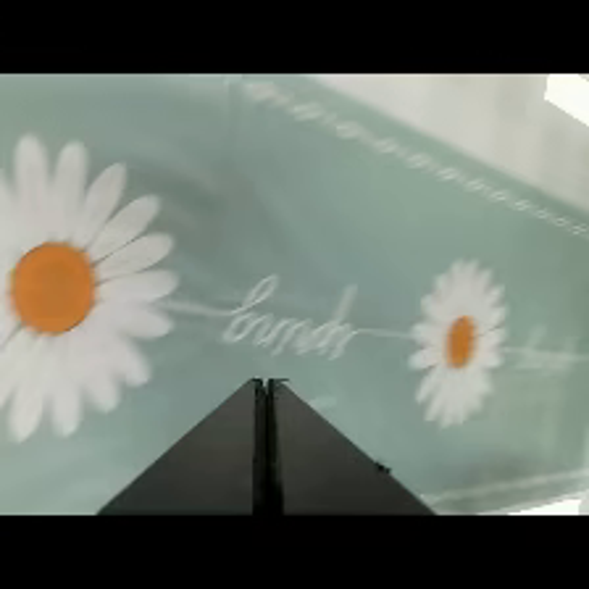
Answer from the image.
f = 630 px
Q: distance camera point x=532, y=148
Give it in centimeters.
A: About 51.7 centimeters.
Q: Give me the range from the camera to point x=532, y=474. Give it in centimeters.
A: About 56.9 centimeters.
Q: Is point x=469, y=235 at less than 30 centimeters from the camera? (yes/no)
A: No.
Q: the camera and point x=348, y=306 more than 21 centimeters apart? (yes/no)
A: Yes.
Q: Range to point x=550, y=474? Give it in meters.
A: About 0.594 meters.
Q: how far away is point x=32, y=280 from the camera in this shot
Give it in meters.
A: About 0.262 meters.
